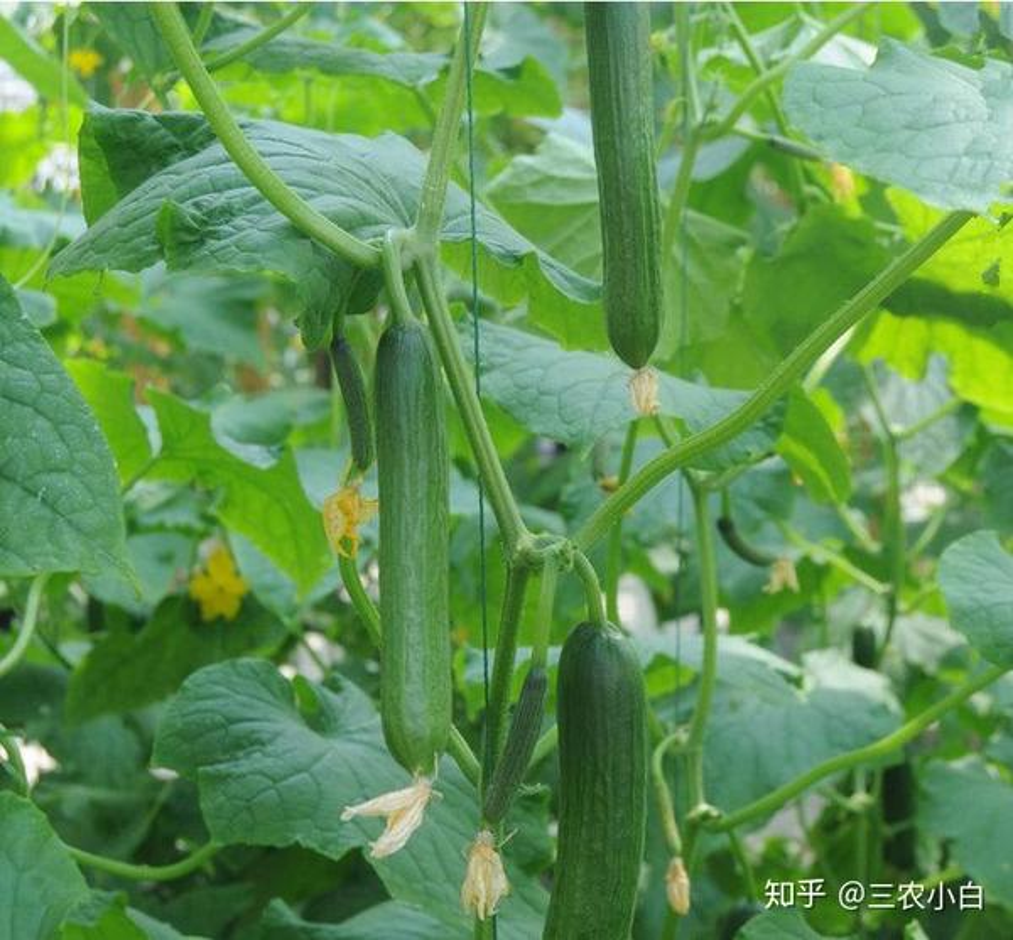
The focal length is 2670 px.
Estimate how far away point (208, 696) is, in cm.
115.9
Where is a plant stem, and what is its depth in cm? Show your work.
Position in the image: (770, 383)
Edges: (578, 545), (969, 215)
Size in the image = sqrt((969 - 578)^2 + (545 - 215)^2) = 512 px
Physical size: about 18.8 cm
Depth = focal length * physical size / size in the image = 2670 * 18.8 / 512 = 98.0 cm
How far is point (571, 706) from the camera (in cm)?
92.5
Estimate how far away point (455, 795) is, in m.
1.143
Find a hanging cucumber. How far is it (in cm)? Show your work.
Position in the image: (412, 549)
Edges: (402, 316), (419, 772)
Size in the image = sqrt((419 - 402)^2 + (772 - 316)^2) = 456 px
Physical size: about 15.1 cm
Depth = focal length * physical size / size in the image = 2670 * 15.1 / 456 = 88.4 cm
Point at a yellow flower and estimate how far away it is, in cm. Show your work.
Position in the image: (483, 878)
Edges: (482, 918), (487, 829)
Size in the image = sqrt((487 - 482)^2 + (918 - 829)^2) = 89 px
Physical size: about 3.0 cm
Depth = focal length * physical size / size in the image = 2670 * 3.0 / 89 = 90.0 cm
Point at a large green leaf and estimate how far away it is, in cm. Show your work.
Position in the image: (250, 226)
Edges: (83, 181), (595, 287)
Size in the image = sqrt((595 - 83)^2 + (287 - 181)^2) = 523 px
Physical size: about 19.2 cm
Depth = focal length * physical size / size in the image = 2670 * 19.2 / 523 = 98.0 cm
